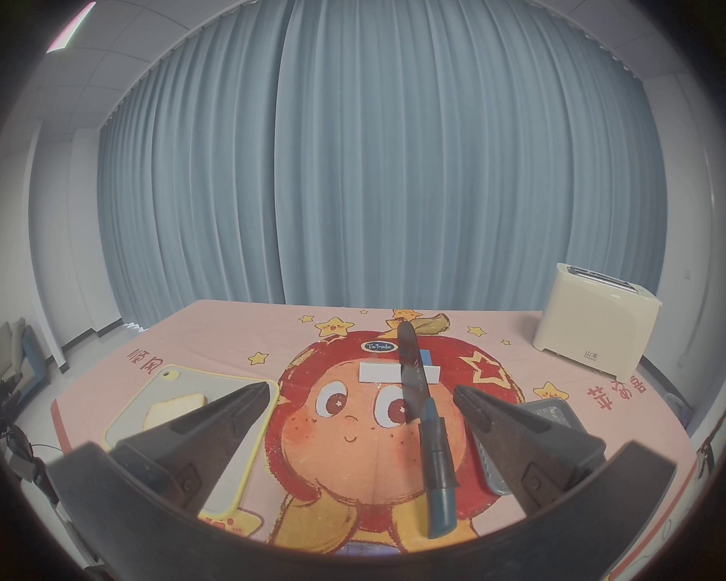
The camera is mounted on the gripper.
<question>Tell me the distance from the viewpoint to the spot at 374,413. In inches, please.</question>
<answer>8.6 in</answer>
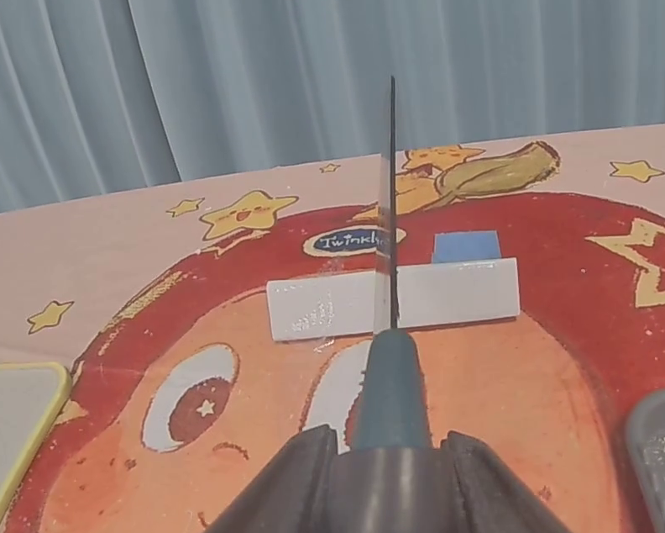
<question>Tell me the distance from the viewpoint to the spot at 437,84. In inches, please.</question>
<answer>31.5 in</answer>
